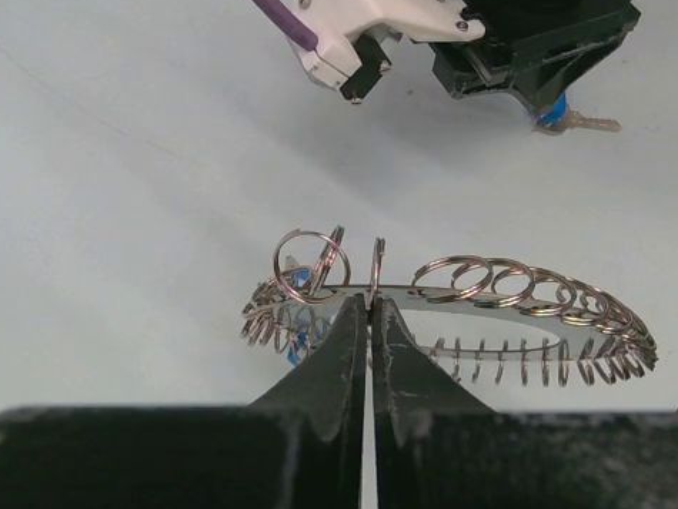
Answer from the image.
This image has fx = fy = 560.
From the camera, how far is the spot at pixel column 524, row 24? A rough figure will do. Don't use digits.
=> twenty-four centimetres
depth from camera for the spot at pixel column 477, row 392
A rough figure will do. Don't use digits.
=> thirty-two centimetres
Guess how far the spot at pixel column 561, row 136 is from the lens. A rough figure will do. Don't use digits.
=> thirty-five centimetres
